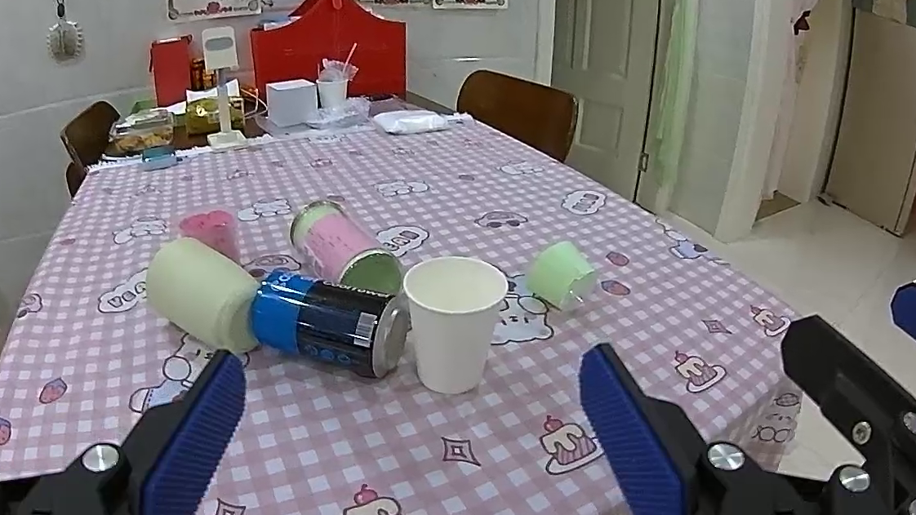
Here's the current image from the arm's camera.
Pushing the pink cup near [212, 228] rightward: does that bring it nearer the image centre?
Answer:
Yes
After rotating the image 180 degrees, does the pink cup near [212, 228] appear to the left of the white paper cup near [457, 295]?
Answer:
No
